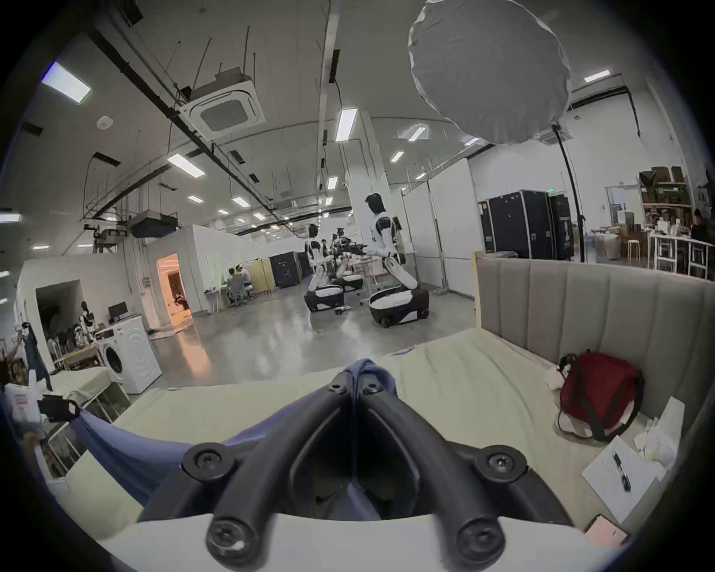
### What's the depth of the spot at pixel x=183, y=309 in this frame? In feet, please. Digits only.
19.1

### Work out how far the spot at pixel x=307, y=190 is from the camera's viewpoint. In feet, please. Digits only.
27.1

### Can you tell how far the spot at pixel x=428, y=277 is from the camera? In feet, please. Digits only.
12.2

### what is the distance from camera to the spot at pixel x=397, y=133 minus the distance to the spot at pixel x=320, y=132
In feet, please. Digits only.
5.9

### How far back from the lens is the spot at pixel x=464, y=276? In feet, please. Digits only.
8.7

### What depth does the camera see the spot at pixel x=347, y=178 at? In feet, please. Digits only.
18.3

